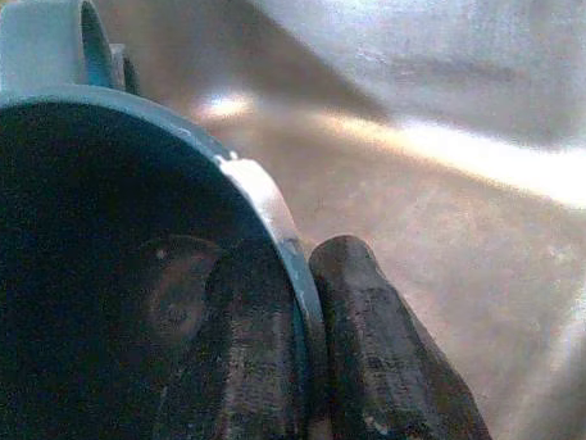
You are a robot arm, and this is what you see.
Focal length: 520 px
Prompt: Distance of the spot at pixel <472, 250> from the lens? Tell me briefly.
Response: About 29.2 cm from the camera.

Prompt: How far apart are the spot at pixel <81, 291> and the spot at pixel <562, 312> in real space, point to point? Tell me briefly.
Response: Close to 22.3 cm.

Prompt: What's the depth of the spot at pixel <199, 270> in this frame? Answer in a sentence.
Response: It's about 12.9 cm away.

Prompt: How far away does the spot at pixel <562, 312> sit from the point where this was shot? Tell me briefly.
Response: Estimated at 25.1 cm.

